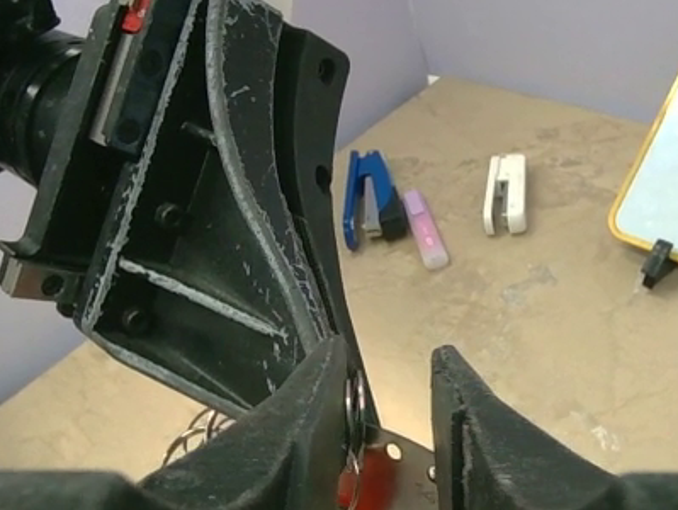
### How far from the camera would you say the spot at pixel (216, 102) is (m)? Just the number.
0.168

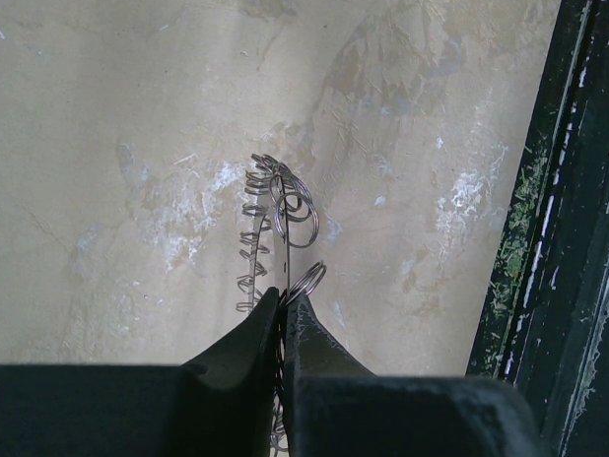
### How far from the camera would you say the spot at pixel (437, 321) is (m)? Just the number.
0.324

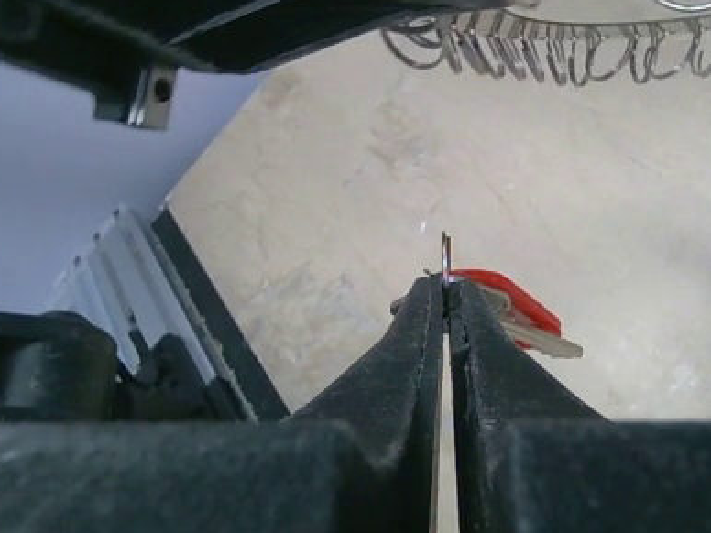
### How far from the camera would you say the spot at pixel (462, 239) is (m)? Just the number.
0.434

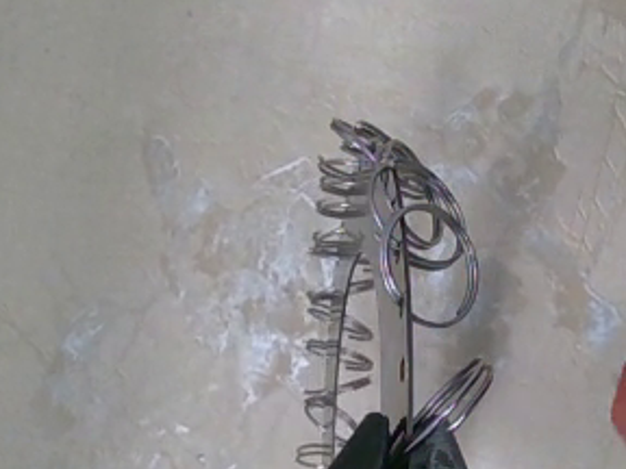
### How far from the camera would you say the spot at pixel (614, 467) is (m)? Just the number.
0.310

